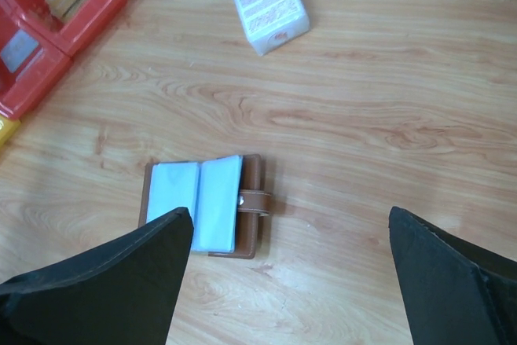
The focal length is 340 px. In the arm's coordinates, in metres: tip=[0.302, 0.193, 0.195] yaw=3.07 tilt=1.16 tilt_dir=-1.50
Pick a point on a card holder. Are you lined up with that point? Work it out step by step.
Card holder: at (254, 200)
Where the gripper would land if it went straight down: (344, 242)
Offset right in the image ≈ -0.079 m
Offset up in the image ≈ 0.039 m
Image right, in the arm's axes = (cos(yaw), sin(yaw)) = (cos(3.07), sin(3.07)) = (-0.997, 0.072)
Image up, in the arm's axes = (-sin(yaw), cos(yaw)) = (-0.072, -0.997)
Move = offset right · image right + offset up · image up = -0.079 · (-0.997, 0.072) + 0.039 · (-0.072, -0.997) = (0.076, -0.045) m
New position = tip + move = (0.302, 0.193) + (0.076, -0.045) = (0.378, 0.148) m
Distance to move = √(0.076² + (-0.045)²) = 0.088 m
Lined up (within 0.02 m)? 0.088 ≥ 0.02, so no
